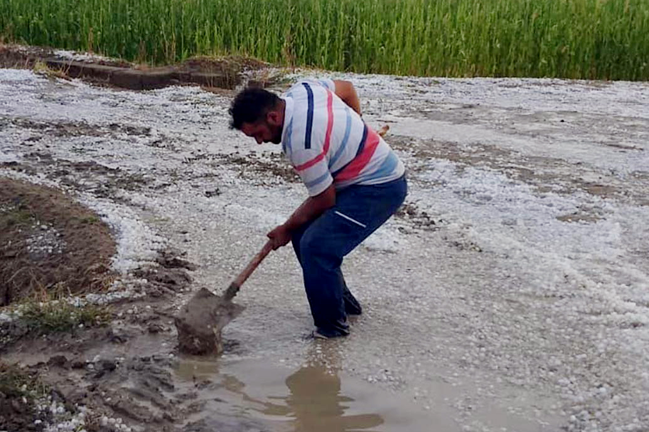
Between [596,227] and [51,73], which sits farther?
[51,73]

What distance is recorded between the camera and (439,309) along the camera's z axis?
4.47 meters

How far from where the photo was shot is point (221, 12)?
537 inches

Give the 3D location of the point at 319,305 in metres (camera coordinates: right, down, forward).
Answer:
(-0.03, 0.41, 4.03)

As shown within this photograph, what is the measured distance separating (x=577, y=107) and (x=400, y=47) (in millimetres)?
3276

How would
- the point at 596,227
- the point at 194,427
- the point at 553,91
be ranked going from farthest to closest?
the point at 553,91
the point at 596,227
the point at 194,427

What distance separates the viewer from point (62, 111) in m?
8.94

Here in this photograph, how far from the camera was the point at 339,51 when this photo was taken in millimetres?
12631

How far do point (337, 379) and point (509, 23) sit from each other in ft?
34.7

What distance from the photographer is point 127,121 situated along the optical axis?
341 inches

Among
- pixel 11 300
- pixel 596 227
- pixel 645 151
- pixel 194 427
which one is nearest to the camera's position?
pixel 194 427

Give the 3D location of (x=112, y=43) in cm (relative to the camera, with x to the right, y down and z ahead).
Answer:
(-326, -267, 1304)

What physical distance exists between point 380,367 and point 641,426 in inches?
41.5

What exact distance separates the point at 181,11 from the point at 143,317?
10242 millimetres

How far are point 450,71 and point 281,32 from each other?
2576 millimetres

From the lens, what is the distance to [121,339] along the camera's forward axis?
12.8ft

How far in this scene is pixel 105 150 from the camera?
7.41 m

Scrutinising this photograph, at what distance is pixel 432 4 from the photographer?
15.3 m

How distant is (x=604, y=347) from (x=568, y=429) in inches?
30.5

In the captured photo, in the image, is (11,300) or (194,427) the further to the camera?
(11,300)

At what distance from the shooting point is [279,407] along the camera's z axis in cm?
348

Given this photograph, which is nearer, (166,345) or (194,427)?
(194,427)

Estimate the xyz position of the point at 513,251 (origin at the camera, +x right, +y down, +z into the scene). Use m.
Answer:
(1.11, 0.21, 5.29)
